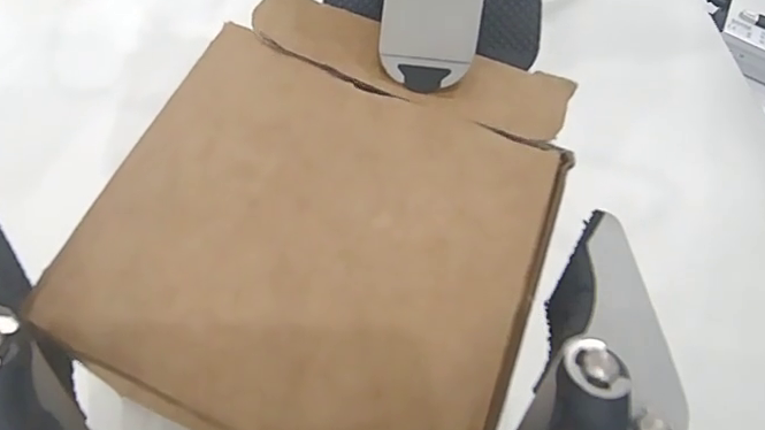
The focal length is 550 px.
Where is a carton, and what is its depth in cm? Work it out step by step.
Location: (301, 250)
Edge pixels: (141, 136), (524, 327)
Size in pixels = √((524 − 141)² + (327 − 136)²) = 428 px
Actual size ≈ 8.8 cm
Distance from the camera = focal length × actual size ÷ size in pixels = 550 × 8.8 ÷ 428 = 11.3 cm
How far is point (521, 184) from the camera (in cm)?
11.9
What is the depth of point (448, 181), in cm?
11.9
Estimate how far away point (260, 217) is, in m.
0.113
